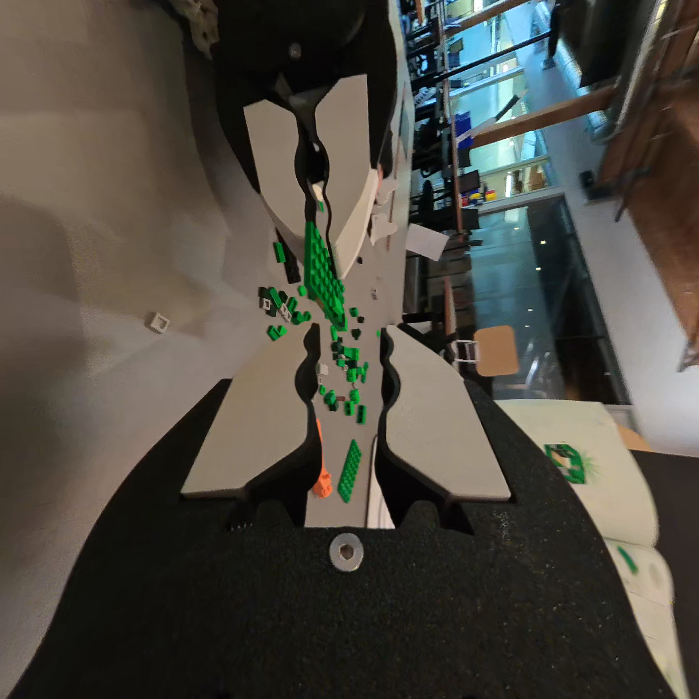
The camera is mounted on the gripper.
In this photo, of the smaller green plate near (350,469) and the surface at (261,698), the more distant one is the smaller green plate near (350,469).
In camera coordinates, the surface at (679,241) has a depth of 372cm.
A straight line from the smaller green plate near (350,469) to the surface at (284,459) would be 30cm long.
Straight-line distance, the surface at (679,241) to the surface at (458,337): 288cm.
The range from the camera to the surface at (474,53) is 488cm.
